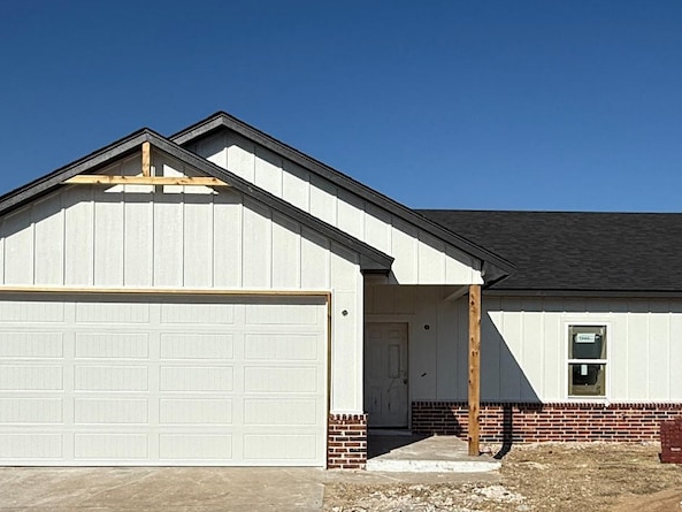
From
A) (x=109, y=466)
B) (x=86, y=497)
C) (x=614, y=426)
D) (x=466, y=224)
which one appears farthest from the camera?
(x=466, y=224)

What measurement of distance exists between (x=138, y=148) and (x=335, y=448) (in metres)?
5.37

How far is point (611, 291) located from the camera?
1525 cm

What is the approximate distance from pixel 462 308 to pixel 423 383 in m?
1.72

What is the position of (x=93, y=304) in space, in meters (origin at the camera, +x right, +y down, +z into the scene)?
(-3.72, 0.74, 11.87)

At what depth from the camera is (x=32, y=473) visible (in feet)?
37.1

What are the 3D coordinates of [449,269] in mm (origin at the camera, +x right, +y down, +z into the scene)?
(1803, 232, 12791)

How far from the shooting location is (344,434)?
11.6 meters

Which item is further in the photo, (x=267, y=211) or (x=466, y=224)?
(x=466, y=224)

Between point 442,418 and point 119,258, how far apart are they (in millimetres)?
7266

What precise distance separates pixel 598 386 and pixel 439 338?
3.41 m

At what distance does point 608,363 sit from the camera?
15.5m

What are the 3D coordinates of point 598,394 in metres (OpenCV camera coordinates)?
(5.28, 2.82, 15.47)

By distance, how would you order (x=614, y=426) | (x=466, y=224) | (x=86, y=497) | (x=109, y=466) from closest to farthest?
(x=86, y=497)
(x=109, y=466)
(x=614, y=426)
(x=466, y=224)

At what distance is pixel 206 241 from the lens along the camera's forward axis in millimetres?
11881

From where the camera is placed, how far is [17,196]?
1156cm

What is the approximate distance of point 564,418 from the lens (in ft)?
50.5

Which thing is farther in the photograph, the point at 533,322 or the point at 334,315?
the point at 533,322

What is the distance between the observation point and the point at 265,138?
540 inches

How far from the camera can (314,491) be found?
10.0m

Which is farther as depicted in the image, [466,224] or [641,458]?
[466,224]

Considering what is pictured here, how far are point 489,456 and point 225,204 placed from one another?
5.94 metres

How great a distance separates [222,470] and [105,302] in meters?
3.09
